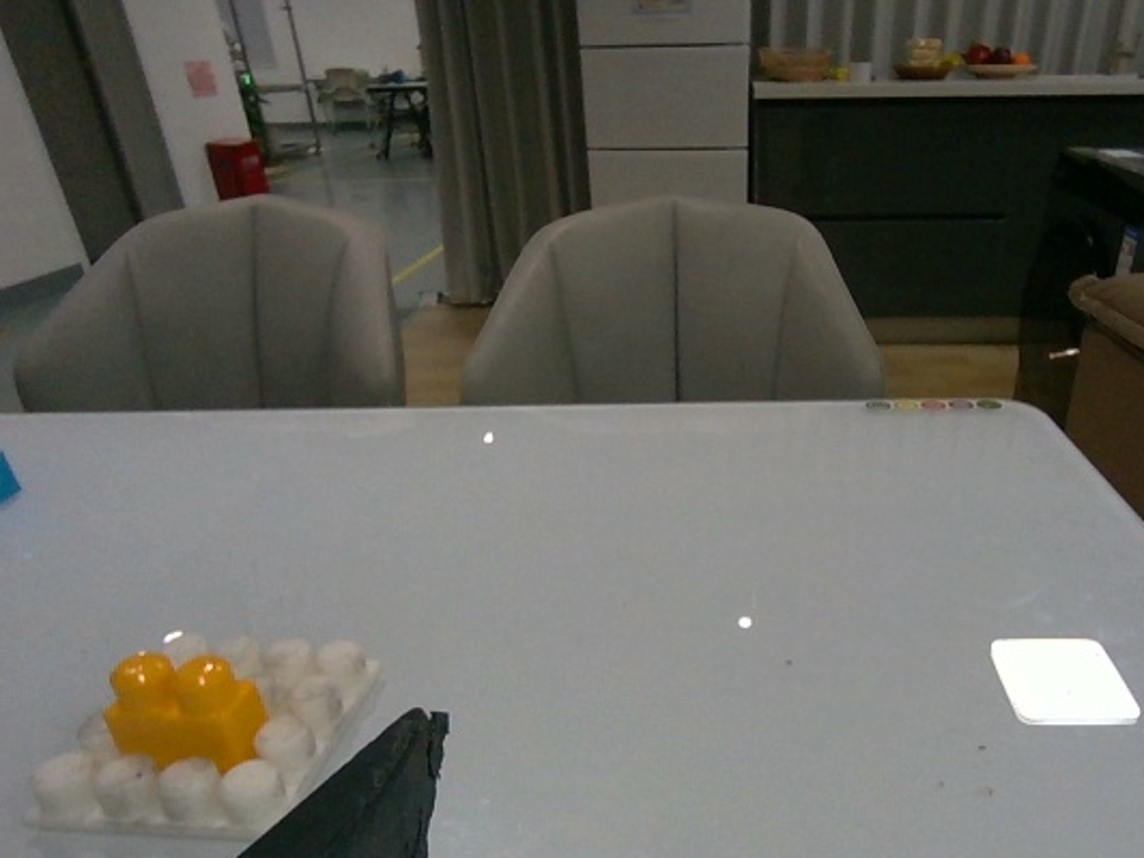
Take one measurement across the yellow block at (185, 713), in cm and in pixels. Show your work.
Real span ≈ 4.6 cm
Edge pixels: (184, 758), (187, 664)
Span in pixels = √((187 − 184)² + (758 − 664)²) = 94 px
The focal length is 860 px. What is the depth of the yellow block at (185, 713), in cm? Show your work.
Distance from the camera = focal length × real span ÷ span in pixels = 860 × 4.6 ÷ 94 = 42.1 cm
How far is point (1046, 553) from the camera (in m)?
0.636
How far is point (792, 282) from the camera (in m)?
0.985
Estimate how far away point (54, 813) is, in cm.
41.0
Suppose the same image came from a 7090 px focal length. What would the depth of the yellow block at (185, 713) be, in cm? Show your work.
Distance from the camera = focal length × real span ÷ span in pixels = 7090 × 4.6 ÷ 94 = 347.0 cm
